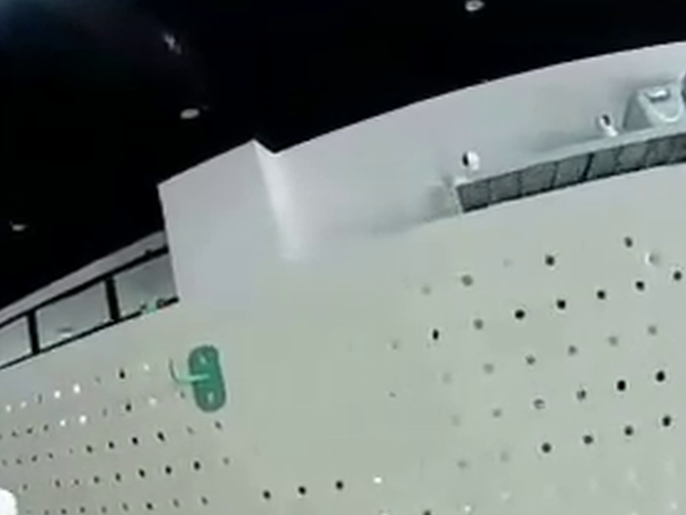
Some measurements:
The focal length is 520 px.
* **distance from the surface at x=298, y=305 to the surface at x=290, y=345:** 2.6 centimeters.
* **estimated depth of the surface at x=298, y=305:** 33.1 centimeters.
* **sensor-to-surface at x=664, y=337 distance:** 26.4 centimeters.
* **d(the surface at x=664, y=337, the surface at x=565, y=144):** 273.2 centimeters.
